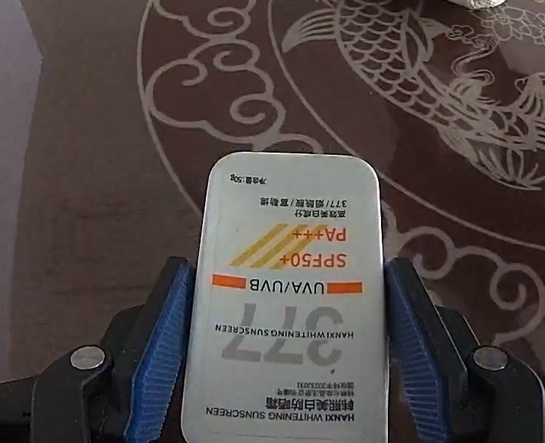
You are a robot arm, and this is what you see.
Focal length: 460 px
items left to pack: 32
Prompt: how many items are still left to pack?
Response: there are 32 items left to pack.

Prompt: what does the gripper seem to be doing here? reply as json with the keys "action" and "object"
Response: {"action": "gripping or about to grip", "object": "white sunscreen container"}

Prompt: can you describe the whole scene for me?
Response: a white container with printed labels sits between the two blue-padded jaws of a gripper. below it is a dark brown surface decorated with pale line drawings. a bit of something whitish pokes in at the top right edge.

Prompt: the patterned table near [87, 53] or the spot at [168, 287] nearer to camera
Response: Of the spot at [168, 287] and the patterned table near [87, 53], the one nearer the lens is the spot at [168, 287].

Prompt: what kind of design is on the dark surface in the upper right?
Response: it has a pale line drawing of fish with scales, along with swirly cloud-like curls.

